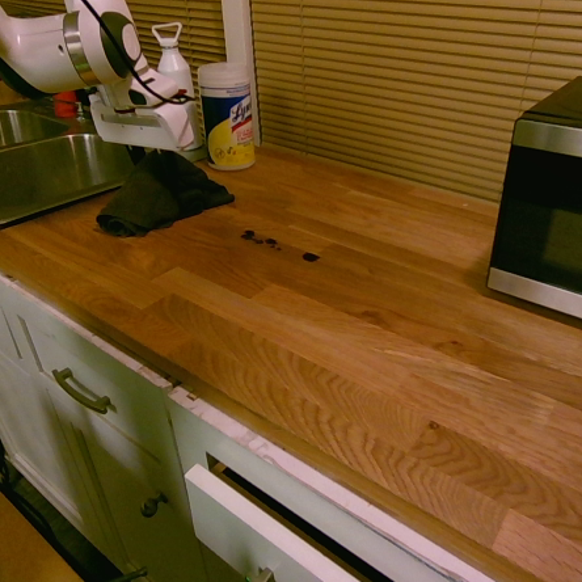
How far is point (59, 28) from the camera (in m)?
0.668
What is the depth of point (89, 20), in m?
0.669
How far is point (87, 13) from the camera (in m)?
0.674
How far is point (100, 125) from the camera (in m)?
0.898
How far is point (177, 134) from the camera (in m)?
0.813
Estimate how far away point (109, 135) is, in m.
0.902
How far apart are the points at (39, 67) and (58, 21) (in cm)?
6.4
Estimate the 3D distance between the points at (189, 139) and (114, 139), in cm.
16.4
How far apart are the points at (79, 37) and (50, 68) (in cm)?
5.8
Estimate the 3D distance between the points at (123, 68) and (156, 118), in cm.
11.8
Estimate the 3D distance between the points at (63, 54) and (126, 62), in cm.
7.6
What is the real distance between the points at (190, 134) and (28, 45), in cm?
24.5
